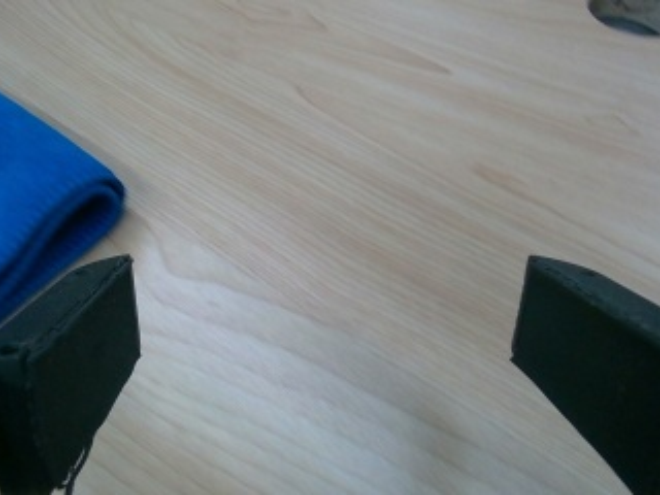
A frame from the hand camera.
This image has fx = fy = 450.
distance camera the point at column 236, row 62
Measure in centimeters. ~22.5 cm
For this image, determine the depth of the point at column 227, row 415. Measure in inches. ~5.2 in
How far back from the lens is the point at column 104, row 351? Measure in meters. ~0.073 m
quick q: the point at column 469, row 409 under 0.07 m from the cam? No
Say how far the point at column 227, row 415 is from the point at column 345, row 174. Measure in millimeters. ~104 mm
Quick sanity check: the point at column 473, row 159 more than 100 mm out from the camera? Yes
